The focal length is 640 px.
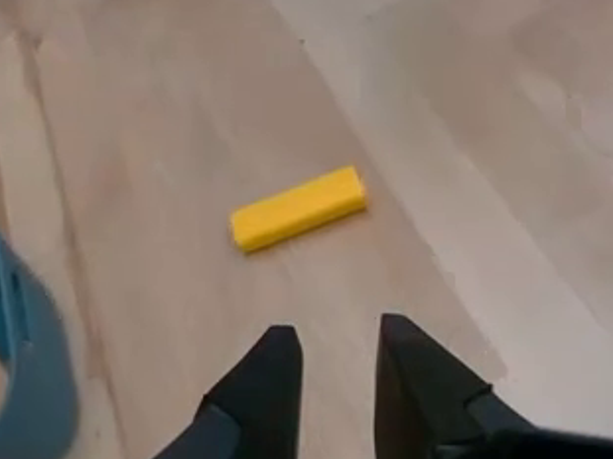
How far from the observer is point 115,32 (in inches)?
19.40

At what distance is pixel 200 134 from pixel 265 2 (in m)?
0.12

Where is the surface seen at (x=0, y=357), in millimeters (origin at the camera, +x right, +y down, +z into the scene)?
(-179, 75, 355)

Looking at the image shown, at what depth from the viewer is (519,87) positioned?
37.9 centimetres

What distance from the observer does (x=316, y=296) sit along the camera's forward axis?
342 millimetres

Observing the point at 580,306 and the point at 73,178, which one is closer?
the point at 580,306

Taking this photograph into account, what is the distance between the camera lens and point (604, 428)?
282mm

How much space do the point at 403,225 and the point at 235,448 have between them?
11.50 inches

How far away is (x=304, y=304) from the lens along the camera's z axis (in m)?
0.34

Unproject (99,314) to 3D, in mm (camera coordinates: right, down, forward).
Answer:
(-123, 50, 367)

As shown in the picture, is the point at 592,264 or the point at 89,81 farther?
the point at 89,81

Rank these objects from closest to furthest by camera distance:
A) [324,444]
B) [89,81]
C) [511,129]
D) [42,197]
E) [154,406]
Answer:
[324,444] → [154,406] → [511,129] → [42,197] → [89,81]

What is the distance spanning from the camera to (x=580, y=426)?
28.5cm

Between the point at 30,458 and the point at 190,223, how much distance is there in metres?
0.16

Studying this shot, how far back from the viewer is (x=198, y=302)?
35.6 centimetres

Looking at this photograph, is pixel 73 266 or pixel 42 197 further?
pixel 42 197

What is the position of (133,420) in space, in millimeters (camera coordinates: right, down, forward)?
(-92, 102, 329)

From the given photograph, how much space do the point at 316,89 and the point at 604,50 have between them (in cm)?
16.5

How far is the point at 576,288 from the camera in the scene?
315mm

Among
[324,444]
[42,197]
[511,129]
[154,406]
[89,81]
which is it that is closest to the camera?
[324,444]

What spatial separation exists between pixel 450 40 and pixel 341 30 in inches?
2.84

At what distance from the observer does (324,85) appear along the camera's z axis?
1.359 feet

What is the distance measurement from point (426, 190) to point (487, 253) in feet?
0.16
